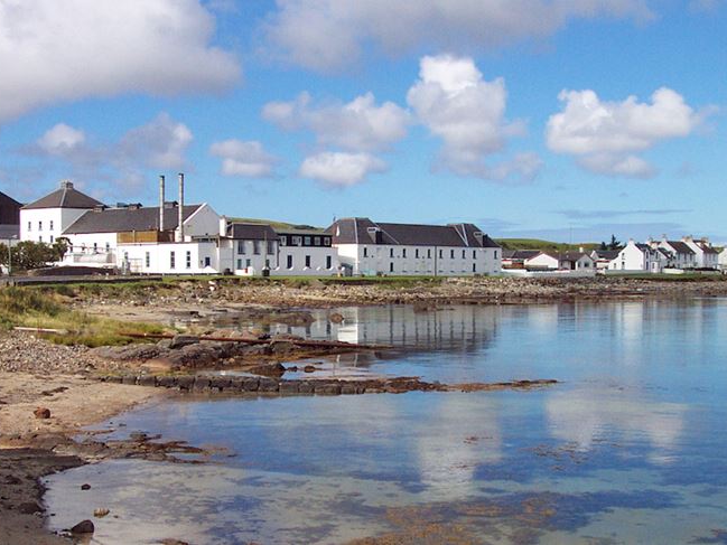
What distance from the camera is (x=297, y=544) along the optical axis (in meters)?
10.6

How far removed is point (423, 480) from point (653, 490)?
11.4 ft

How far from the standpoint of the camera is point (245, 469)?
14.1 m

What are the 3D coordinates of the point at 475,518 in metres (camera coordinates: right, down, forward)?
(1.49, 3.29, 11.67)

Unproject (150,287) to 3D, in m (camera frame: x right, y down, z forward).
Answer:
(-14.24, 0.98, 58.59)

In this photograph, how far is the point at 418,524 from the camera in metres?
11.4

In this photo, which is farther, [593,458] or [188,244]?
[188,244]

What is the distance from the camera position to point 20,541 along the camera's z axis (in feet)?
31.9

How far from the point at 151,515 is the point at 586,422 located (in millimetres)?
10475

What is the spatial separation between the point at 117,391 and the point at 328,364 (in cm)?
896

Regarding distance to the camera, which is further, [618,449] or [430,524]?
[618,449]

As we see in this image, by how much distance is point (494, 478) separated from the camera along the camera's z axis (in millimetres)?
13812

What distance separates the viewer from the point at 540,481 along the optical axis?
44.8 ft

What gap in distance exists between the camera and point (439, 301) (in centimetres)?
7050

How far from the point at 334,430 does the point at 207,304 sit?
38007mm

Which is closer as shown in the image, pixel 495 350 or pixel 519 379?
pixel 519 379

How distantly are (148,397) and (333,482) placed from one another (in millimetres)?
8274

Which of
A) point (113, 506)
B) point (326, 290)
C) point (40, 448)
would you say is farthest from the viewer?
point (326, 290)

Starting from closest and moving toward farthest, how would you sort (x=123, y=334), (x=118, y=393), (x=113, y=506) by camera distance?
(x=113, y=506) < (x=118, y=393) < (x=123, y=334)

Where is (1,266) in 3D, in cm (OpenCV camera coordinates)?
(-2833, -43, 6856)

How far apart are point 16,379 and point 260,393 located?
570 centimetres

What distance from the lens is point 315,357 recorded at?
3011 cm

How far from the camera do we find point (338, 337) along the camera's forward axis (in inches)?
1503
